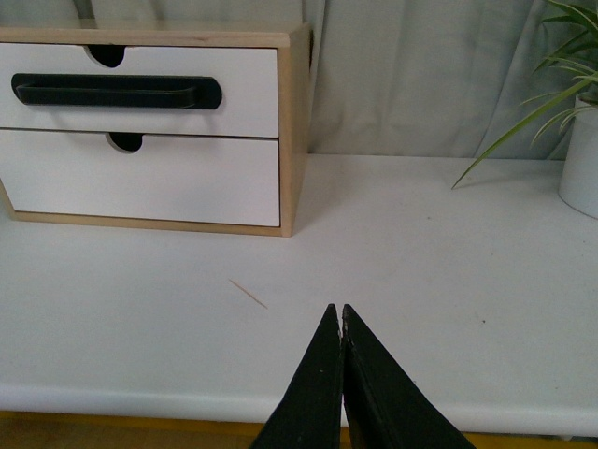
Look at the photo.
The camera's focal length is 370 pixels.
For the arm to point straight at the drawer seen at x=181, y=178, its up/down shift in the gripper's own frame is 0.083 metres down.
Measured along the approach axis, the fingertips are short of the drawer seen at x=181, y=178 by 0.296 metres.
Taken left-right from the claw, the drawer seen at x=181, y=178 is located 0.135 metres left.
